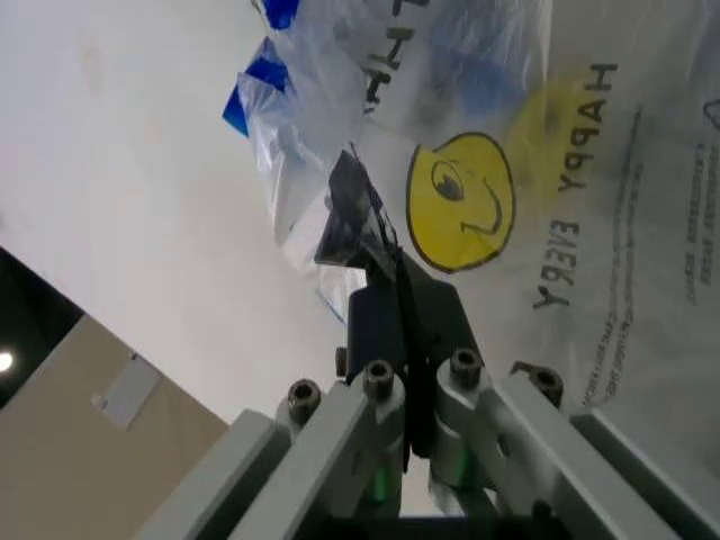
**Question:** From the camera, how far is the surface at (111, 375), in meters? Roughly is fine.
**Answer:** 2.09

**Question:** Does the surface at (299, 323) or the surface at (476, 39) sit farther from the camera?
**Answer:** surface at (299, 323)

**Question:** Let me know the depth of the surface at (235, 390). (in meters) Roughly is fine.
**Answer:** 0.77

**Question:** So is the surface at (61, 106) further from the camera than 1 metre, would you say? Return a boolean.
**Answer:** false

